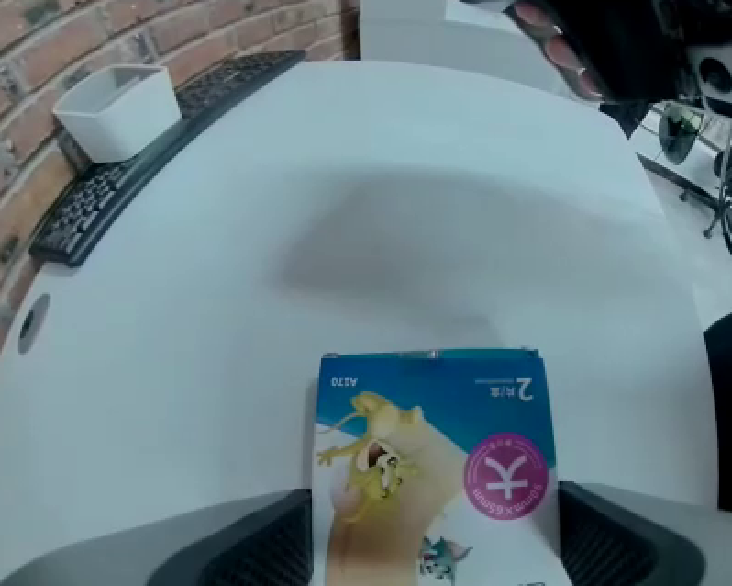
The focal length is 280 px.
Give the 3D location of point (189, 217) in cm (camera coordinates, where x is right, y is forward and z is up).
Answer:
(-13.3, 20.5, 6.0)

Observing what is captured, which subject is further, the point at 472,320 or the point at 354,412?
the point at 472,320

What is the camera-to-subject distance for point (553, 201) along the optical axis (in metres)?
0.18

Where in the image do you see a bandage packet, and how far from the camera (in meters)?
[435, 493], 0.064 meters

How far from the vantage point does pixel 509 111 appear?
26.5 cm

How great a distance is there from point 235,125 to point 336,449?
0.33 m

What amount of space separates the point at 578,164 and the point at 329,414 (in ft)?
0.95

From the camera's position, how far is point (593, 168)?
0.20m

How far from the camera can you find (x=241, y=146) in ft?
0.84

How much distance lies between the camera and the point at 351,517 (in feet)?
0.22

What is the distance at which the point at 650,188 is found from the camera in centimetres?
19.2

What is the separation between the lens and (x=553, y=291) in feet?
0.44

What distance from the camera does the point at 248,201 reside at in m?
0.20

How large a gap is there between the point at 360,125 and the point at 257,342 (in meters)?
0.21

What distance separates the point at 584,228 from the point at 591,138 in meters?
0.18

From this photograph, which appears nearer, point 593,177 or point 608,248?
point 608,248

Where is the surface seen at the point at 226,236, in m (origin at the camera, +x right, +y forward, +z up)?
(-0.092, 0.186, 0.039)
